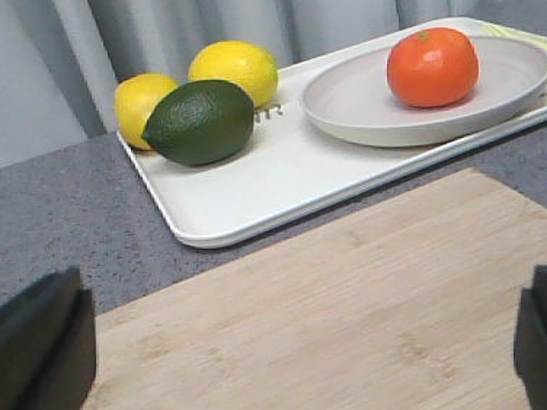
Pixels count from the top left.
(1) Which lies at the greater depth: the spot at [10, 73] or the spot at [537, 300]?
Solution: The spot at [10, 73]
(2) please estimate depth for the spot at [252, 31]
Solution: 719 mm
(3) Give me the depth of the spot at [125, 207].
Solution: 537 mm
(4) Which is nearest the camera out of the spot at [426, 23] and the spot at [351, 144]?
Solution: The spot at [351, 144]
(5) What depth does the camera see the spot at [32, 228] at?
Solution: 538 mm
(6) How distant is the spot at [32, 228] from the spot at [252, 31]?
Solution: 307 mm
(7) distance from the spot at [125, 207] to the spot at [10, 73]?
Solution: 193 mm
